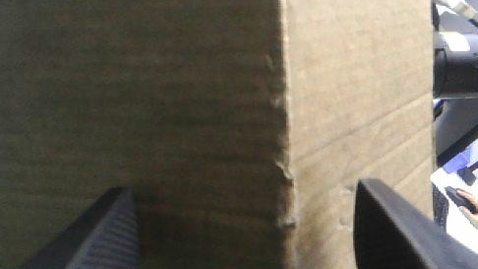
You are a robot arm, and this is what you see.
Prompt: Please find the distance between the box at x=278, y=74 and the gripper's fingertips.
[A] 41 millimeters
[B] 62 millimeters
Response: [A] 41 millimeters

